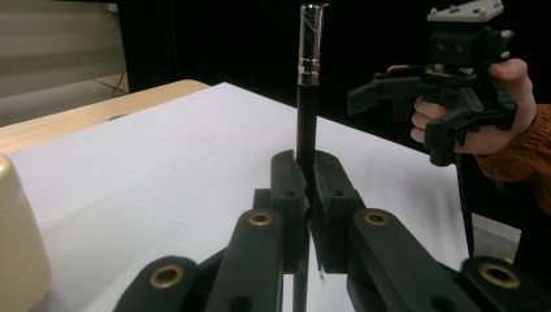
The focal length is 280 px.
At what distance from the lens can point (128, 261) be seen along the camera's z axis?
0.758 feet

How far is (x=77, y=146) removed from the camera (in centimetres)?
34.6

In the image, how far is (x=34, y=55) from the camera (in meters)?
1.22

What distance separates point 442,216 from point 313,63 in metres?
0.36

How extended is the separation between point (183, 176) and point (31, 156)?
167mm

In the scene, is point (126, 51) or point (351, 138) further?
point (126, 51)

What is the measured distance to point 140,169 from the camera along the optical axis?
13.06 inches

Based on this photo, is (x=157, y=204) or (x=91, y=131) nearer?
(x=157, y=204)

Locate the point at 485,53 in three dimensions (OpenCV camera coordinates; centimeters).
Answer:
(18.8, -9.2, 25.2)

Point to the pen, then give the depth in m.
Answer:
(306, 98), 0.087 m

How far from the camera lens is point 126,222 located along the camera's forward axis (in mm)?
264

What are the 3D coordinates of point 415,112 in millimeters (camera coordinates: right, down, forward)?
(157, -49, 317)

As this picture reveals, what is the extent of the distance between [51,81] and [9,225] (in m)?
1.54

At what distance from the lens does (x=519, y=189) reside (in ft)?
1.15

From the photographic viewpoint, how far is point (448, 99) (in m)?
0.26

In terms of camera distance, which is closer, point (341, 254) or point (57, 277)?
point (341, 254)

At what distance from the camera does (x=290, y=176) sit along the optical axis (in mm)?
87

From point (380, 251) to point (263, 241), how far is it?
0.03 meters
